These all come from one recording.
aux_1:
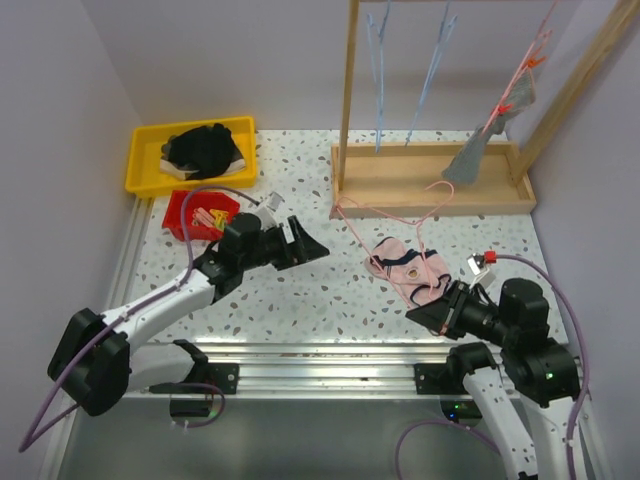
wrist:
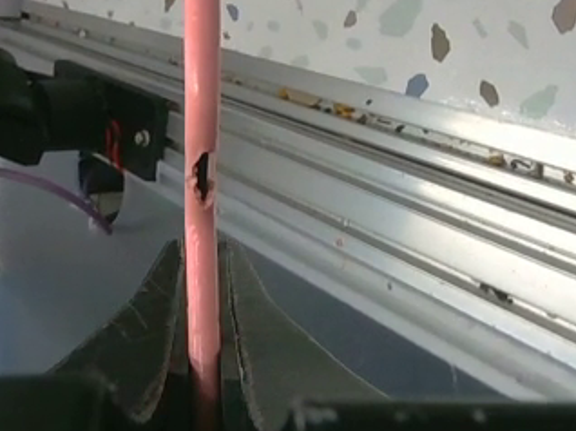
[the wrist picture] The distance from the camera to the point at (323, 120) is 437 millimetres.
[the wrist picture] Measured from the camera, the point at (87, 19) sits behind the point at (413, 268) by 263 millimetres.
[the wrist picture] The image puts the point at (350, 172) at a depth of 426 millimetres.
